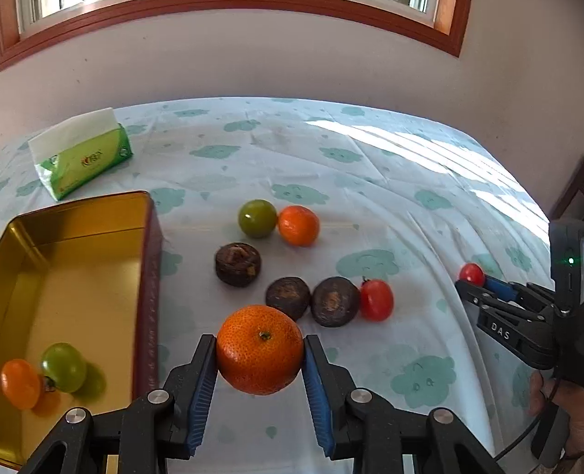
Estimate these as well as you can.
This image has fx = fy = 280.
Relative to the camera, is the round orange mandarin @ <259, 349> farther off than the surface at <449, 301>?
no
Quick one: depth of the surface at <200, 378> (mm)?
78 mm
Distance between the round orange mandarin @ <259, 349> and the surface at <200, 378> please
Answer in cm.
2.7 cm
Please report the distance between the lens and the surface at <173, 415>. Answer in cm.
6.2 cm
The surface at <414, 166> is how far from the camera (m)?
0.442 m
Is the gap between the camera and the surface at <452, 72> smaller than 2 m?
yes
